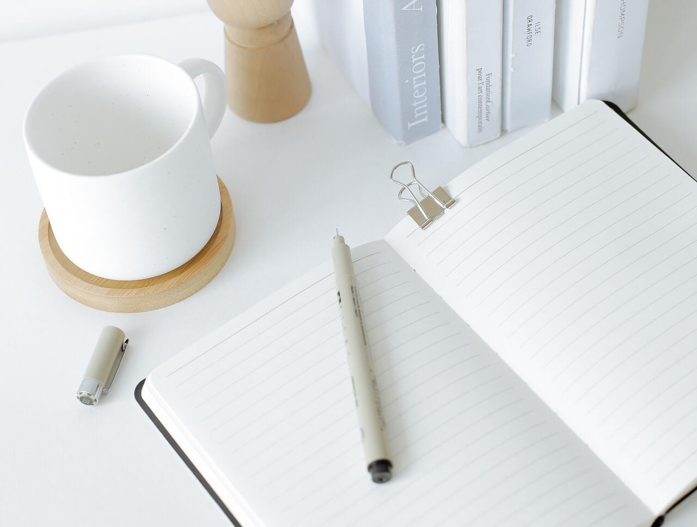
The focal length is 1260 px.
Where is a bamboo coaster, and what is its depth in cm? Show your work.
Location: (144, 288)
Endpoints: (56, 283), (228, 255)
Apparent span = sqrt((228 - 56)**2 + (283 - 255)**2) = 174 px
Actual span ~ 8.4 cm
Depth = focal length * actual span / apparent span = 1260 * 8.4 / 174 = 60.8 cm
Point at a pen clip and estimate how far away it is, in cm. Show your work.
Location: (115, 367)
Endpoints: (104, 393), (127, 338)
Apparent span = sqrt((127 - 104)**2 + (393 - 338)**2) = 60 px
Actual span ~ 2.7 cm
Depth = focal length * actual span / apparent span = 1260 * 2.7 / 60 = 56.7 cm
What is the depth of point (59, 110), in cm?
58.7
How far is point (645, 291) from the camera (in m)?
0.549
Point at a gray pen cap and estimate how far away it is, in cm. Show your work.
Location: (102, 365)
Endpoints: (86, 403), (118, 328)
Apparent span = sqrt((118 - 86)**2 + (403 - 328)**2) = 82 px
Actual span ~ 3.8 cm
Depth = focal length * actual span / apparent span = 1260 * 3.8 / 82 = 58.4 cm
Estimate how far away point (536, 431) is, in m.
0.524
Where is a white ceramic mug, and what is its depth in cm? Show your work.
Location: (128, 161)
Endpoints: (124, 278), (130, 54)
Apparent span = sqrt((130 - 124)**2 + (278 - 54)**2) = 224 px
Actual span ~ 10.4 cm
Depth = focal length * actual span / apparent span = 1260 * 10.4 / 224 = 58.5 cm
